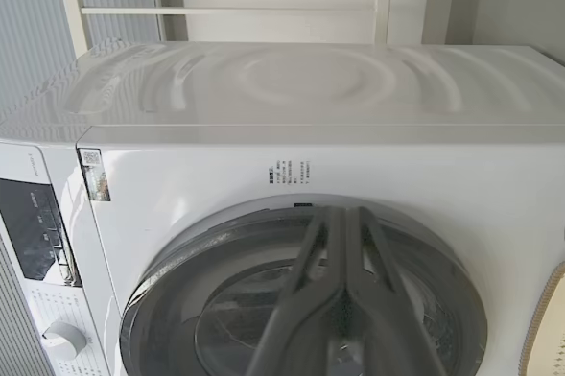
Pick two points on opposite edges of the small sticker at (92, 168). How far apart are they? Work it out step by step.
Actual size ~ 6.0 cm
Edge pixels: (88, 148), (100, 201)
Apparent size = sqrt((100 - 88)**2 + (201 - 148)**2) = 54 px
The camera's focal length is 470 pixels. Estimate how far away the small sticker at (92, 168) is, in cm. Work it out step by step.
Depth = focal length * actual size / apparent size = 470 * 6.0 / 54 = 52.2 cm
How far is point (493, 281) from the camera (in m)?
0.586
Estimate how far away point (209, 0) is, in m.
1.203
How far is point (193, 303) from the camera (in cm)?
54.6
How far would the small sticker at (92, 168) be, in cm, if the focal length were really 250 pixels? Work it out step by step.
Depth = focal length * actual size / apparent size = 250 * 6.0 / 54 = 27.8 cm
